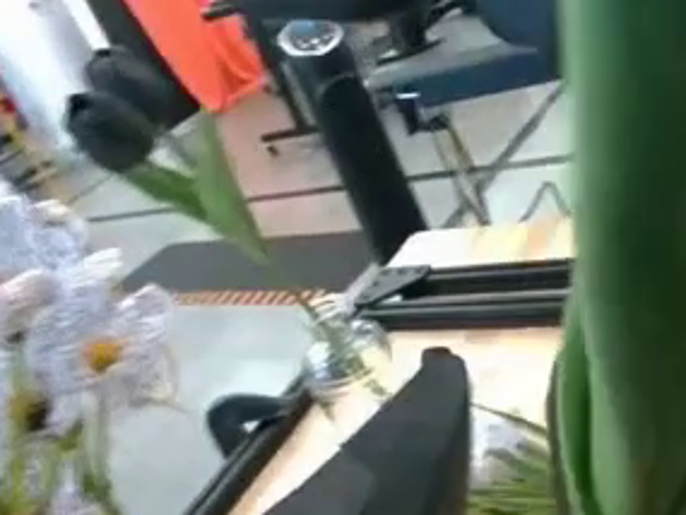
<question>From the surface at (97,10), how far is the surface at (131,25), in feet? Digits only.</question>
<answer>0.7</answer>
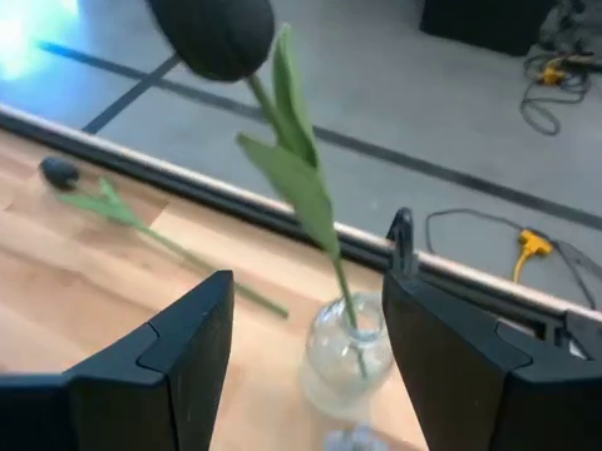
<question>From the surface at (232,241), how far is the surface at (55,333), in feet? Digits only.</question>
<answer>0.6</answer>
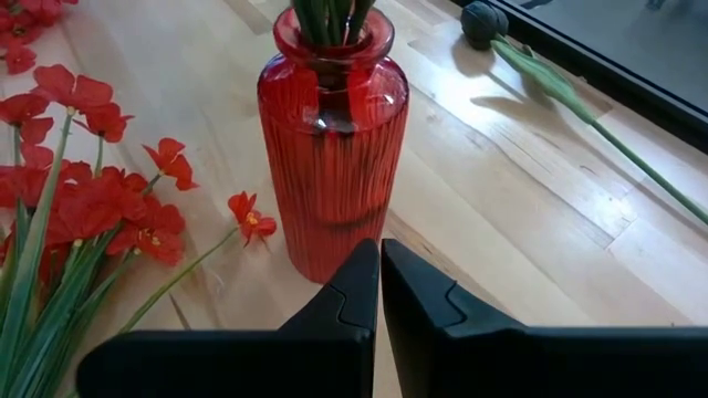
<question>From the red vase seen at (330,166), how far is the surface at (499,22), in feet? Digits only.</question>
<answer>0.9</answer>
